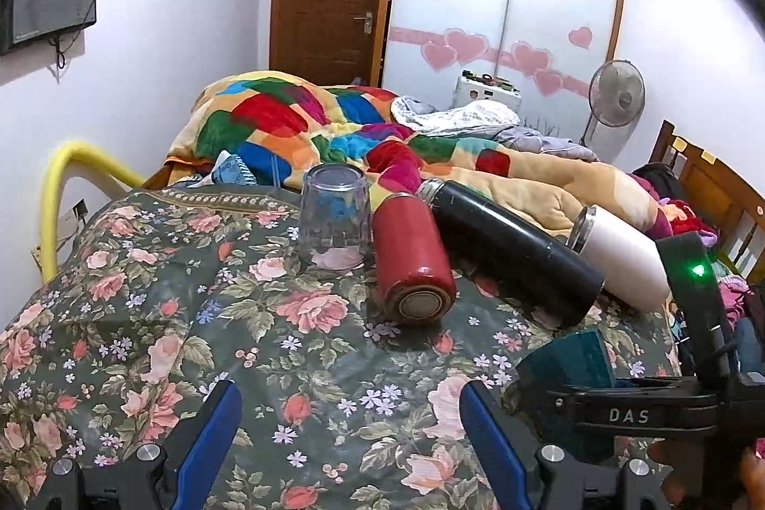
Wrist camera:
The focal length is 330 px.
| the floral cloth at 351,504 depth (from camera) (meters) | 0.17 |
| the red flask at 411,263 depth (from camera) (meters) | 0.24 |
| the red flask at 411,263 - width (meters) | 0.06 |
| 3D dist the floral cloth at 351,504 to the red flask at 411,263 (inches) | 7 |
